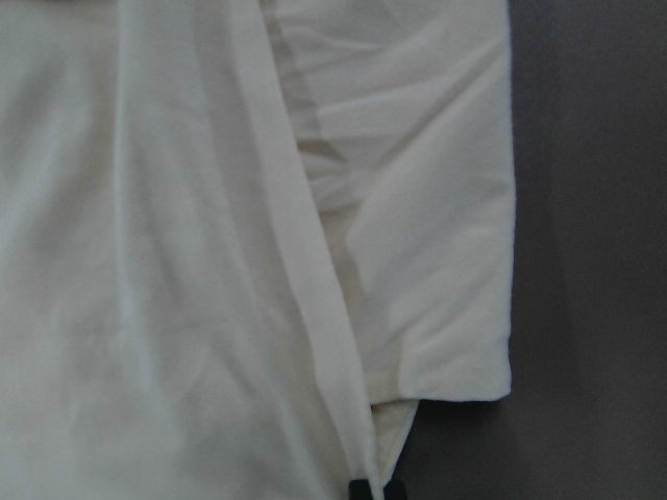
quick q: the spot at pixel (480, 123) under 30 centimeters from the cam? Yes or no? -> yes
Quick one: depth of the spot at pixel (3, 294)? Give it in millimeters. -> The depth is 182 millimeters.
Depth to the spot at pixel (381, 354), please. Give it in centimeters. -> Somewhere near 15.6 centimeters.
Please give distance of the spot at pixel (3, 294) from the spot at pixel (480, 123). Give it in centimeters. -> About 18.3 centimeters, straight-line.
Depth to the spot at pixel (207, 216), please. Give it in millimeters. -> About 168 millimeters.
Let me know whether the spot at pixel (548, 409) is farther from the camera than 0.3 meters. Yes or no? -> no
